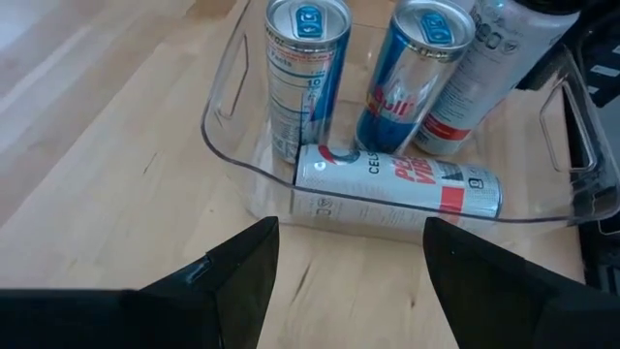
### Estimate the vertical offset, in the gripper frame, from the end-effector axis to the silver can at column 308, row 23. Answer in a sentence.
The gripper's vertical error to the silver can at column 308, row 23, expressed in its own frame, is 8cm up.

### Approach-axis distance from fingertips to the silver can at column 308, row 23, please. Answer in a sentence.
The fingertips would draw even with the silver can at column 308, row 23 after a forward move of 11cm.

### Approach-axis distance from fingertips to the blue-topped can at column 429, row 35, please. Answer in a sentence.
The fingertips would draw even with the blue-topped can at column 429, row 35 after a forward move of 13cm.

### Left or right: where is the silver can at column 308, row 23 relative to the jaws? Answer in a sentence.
The side of the gripper that the silver can at column 308, row 23 is on is the left.

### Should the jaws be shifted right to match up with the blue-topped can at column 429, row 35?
yes

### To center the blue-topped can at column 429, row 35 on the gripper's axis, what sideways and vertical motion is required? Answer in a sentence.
The sideways and vertical offset from the gripper's axis to the blue-topped can at column 429, row 35 is 7cm right and 7cm up.

